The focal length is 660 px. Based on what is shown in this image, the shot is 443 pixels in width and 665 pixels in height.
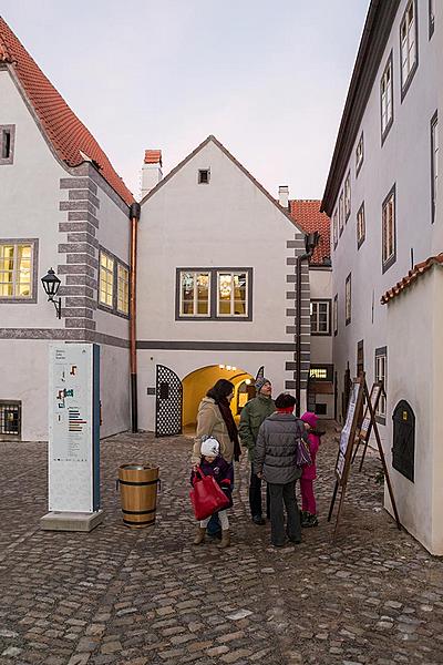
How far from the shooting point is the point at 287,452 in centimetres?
686

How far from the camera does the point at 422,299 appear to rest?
22.2 ft

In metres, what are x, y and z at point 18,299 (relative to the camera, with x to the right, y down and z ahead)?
(-4.74, -0.76, 15.35)

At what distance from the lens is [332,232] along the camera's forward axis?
89.6ft

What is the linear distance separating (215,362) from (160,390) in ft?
5.71

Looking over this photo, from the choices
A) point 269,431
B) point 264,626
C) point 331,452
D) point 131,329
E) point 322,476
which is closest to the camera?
point 264,626

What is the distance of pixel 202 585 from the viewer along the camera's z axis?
216 inches

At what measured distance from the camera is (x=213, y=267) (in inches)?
736

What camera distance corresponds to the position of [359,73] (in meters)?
17.1

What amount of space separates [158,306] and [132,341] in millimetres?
1266

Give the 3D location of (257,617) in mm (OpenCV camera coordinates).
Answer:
(259, 2051, 4738)

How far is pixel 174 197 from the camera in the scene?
62.2 feet

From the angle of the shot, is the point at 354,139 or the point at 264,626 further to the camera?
the point at 354,139

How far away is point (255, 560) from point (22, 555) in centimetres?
221

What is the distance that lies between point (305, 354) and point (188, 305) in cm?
356

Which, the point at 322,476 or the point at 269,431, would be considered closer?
the point at 269,431

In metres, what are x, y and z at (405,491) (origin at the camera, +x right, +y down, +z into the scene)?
(2.05, 1.77, 7.33)

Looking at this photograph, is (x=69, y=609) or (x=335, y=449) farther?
(x=335, y=449)

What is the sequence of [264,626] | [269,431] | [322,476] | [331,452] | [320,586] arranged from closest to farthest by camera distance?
1. [264,626]
2. [320,586]
3. [269,431]
4. [322,476]
5. [331,452]

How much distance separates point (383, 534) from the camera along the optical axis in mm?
7137

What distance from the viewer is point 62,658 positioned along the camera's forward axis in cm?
414

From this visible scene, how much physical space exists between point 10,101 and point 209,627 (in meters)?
14.4

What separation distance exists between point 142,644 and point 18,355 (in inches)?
467
